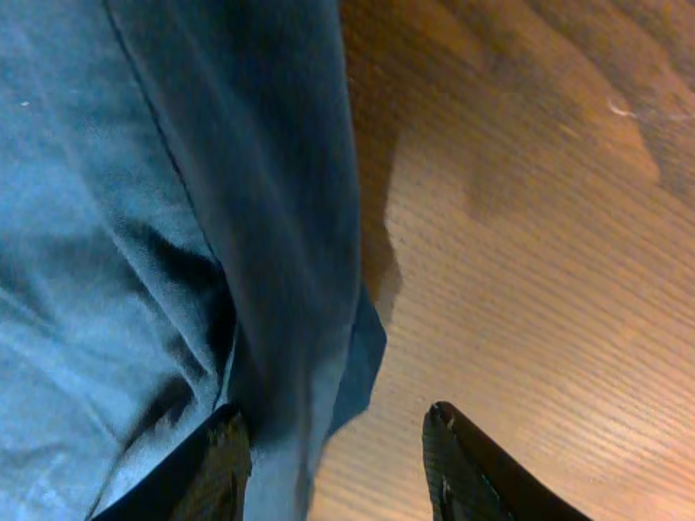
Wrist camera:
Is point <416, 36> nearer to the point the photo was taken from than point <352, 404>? yes
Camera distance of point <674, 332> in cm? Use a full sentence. Point <674, 332> has a depth from the camera of 16.1 centimetres.
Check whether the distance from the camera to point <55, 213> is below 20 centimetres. yes
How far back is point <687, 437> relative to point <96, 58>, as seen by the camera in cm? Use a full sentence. From the viewpoint, point <687, 437> is farther than point <96, 58> by approximately 8.2 centimetres.
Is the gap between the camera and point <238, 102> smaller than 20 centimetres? yes
